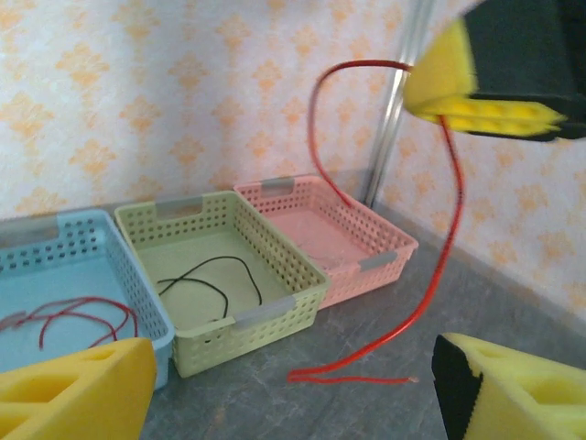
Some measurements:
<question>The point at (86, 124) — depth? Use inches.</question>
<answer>19.3in</answer>
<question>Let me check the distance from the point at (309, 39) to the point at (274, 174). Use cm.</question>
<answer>25.8cm</answer>
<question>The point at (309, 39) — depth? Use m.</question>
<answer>0.640m</answer>
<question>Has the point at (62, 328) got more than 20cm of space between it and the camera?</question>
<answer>yep</answer>
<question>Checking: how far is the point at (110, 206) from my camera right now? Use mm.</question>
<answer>564mm</answer>
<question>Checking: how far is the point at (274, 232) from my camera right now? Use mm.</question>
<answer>565mm</answer>
